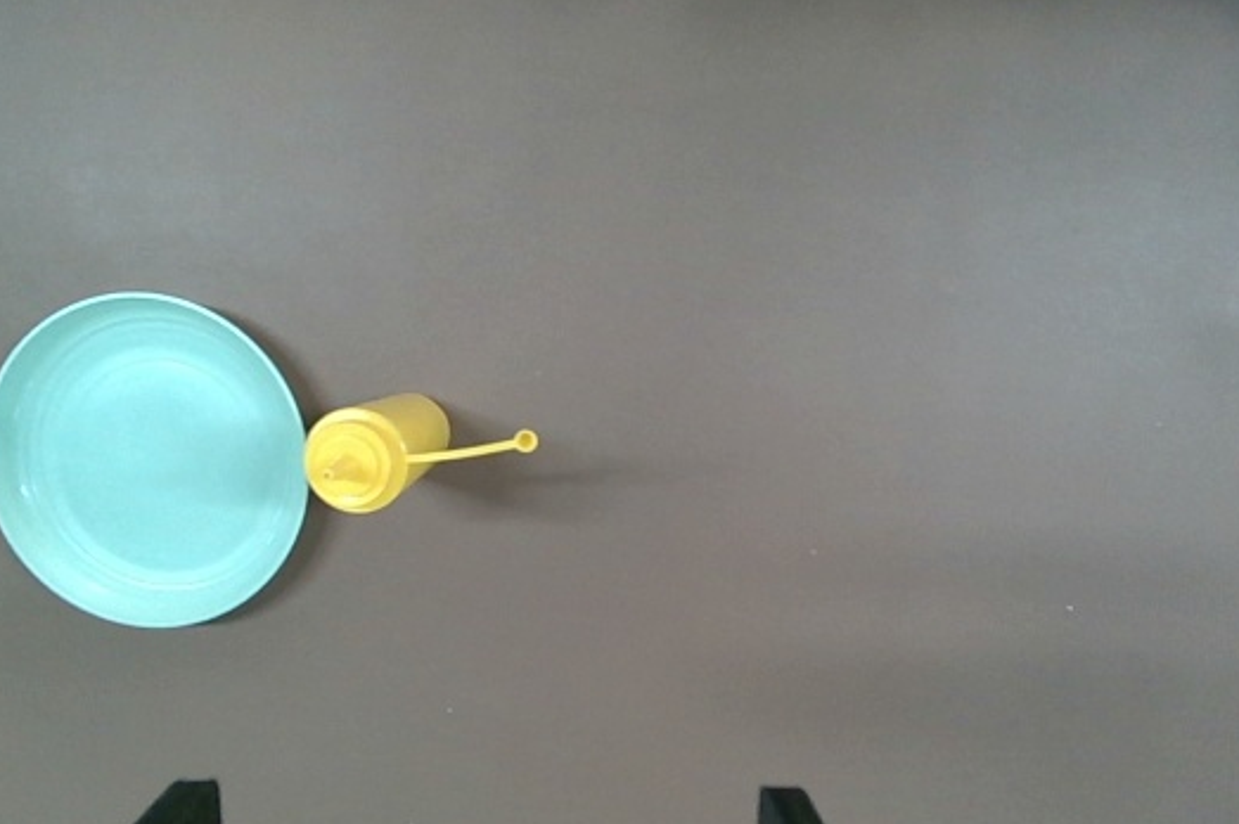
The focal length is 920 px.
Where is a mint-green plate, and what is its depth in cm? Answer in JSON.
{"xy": [143, 427], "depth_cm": 55.3}
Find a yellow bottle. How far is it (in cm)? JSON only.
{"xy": [370, 451], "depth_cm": 39.7}
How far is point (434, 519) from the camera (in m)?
0.557
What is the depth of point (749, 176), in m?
0.519
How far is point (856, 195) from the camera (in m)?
0.518
